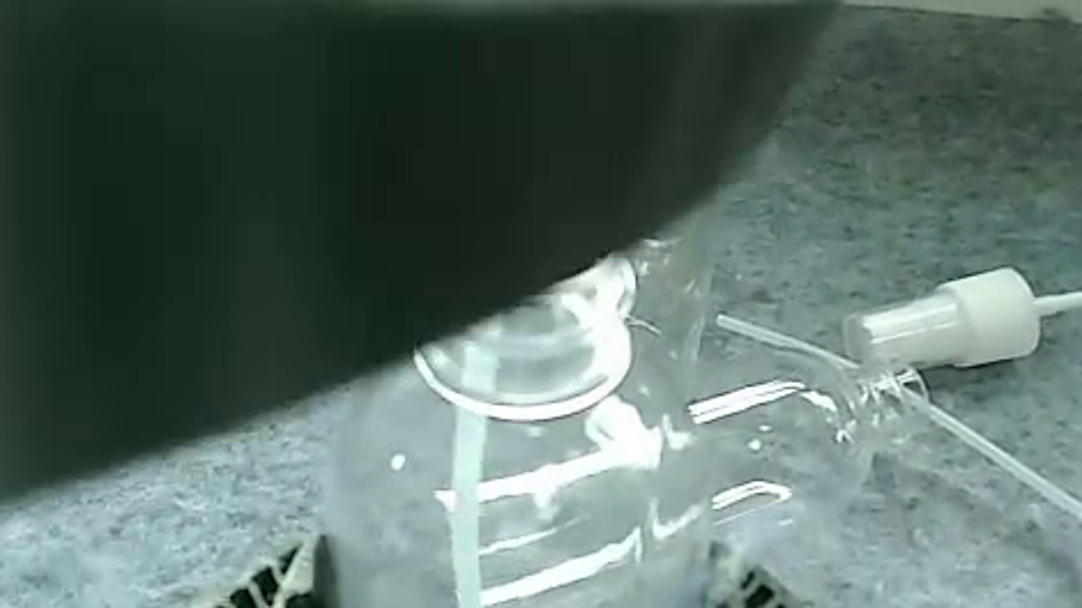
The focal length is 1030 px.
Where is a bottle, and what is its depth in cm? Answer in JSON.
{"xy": [523, 459], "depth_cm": 10.6}
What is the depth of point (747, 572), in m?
0.119
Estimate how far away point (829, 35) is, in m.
0.408
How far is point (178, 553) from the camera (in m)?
0.260
